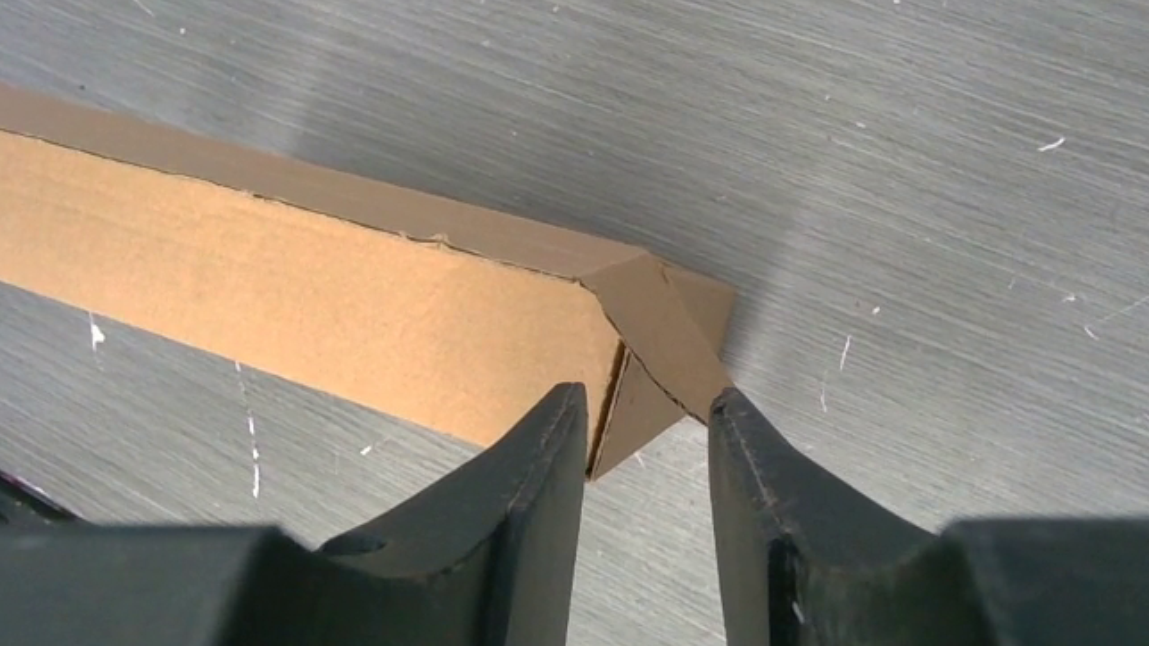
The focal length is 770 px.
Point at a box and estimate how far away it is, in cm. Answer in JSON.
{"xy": [429, 306], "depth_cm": 21.6}
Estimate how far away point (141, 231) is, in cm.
23.7
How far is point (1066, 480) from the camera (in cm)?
34.9
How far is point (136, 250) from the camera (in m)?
0.238
